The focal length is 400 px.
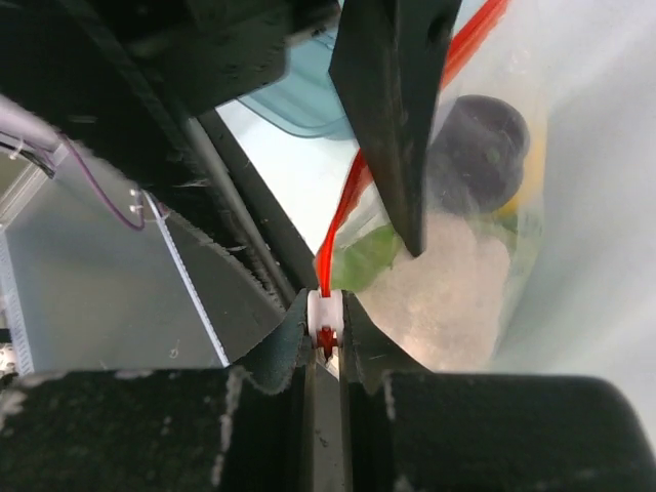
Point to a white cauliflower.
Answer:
(451, 287)

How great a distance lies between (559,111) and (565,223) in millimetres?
108

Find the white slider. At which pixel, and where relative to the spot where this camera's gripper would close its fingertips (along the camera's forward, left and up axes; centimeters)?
(323, 305), offset (-2.8, 0.2, 0.0)

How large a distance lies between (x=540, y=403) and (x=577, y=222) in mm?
367

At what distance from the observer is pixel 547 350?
333mm

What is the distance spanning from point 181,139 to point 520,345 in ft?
1.083

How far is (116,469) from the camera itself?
1.16 inches

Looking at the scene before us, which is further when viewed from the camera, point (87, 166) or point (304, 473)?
point (87, 166)

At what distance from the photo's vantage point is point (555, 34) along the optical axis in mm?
384

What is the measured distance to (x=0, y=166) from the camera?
2.537ft

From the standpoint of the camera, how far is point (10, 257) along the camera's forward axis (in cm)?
78.4

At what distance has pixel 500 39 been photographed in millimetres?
408

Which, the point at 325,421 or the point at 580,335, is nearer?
the point at 325,421

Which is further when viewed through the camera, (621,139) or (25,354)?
(25,354)

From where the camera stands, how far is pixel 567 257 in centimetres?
34.0

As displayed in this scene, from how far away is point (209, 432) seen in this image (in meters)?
0.031

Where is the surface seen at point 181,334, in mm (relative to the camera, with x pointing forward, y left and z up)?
(525, 198, -113)

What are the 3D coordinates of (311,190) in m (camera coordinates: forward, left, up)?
(0.482, 0.026, 0.070)

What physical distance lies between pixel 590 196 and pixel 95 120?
373 mm
